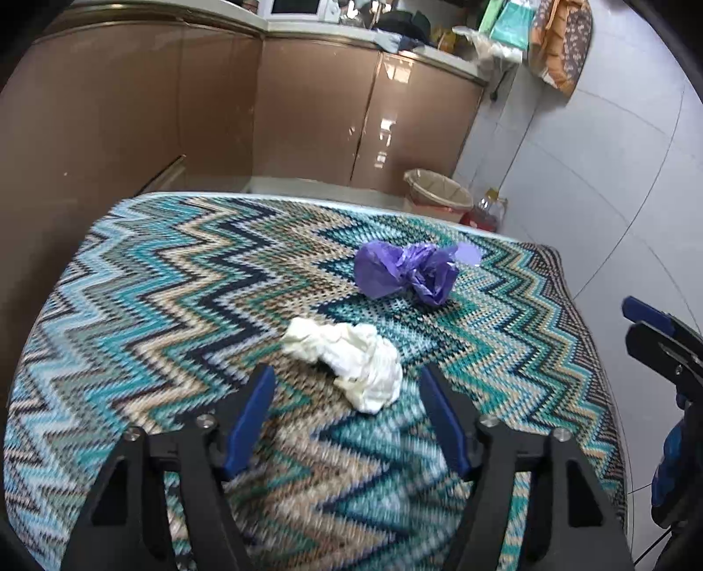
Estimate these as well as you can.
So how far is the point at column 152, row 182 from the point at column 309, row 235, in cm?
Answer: 38cm.
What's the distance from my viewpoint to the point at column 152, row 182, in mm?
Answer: 363mm.
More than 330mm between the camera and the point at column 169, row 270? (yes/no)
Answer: No.
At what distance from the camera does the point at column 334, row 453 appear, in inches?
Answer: 5in.
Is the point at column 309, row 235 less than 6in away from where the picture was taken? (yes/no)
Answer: No.
